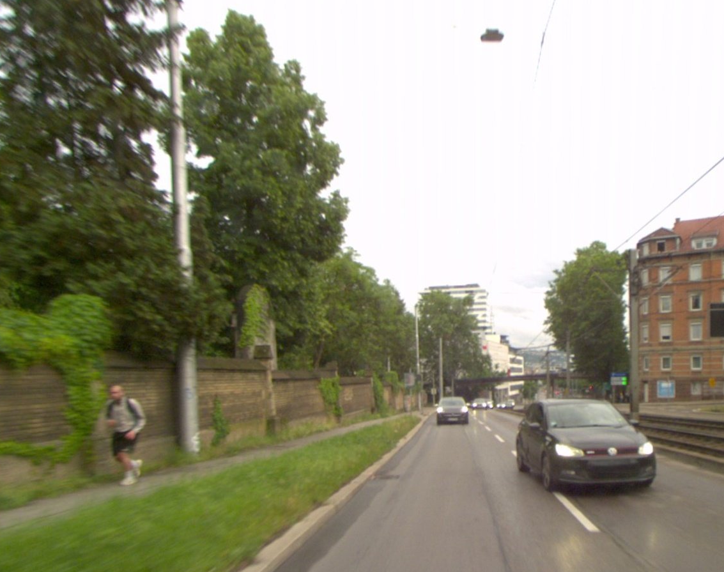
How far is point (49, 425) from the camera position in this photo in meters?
10.4

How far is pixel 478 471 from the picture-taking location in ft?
36.9

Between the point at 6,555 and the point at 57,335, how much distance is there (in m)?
6.07

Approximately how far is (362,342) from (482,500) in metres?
42.3

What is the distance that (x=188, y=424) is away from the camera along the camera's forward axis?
13702 millimetres

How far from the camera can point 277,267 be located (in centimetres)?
2159

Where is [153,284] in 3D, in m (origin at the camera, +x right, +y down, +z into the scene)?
(-3.76, 0.08, 12.01)

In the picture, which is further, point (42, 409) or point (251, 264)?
point (251, 264)

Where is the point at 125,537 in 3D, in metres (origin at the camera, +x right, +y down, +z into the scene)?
(-2.36, 2.58, 6.07)

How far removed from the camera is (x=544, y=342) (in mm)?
57541

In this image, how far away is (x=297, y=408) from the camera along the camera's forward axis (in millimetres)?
22324

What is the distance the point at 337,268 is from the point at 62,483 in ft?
131

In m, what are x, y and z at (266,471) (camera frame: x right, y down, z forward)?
(-1.65, 3.33, 10.47)

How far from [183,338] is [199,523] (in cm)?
687

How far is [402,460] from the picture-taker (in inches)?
560

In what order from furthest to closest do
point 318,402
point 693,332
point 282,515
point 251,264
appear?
point 693,332, point 318,402, point 251,264, point 282,515

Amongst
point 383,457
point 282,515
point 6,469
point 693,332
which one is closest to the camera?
point 282,515

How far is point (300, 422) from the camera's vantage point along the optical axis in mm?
22244

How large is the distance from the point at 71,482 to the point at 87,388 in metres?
1.67

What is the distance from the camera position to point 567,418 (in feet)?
35.6

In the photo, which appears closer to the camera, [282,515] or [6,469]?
[282,515]

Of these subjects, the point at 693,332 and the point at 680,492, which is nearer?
the point at 680,492

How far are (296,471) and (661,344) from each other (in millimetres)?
62980
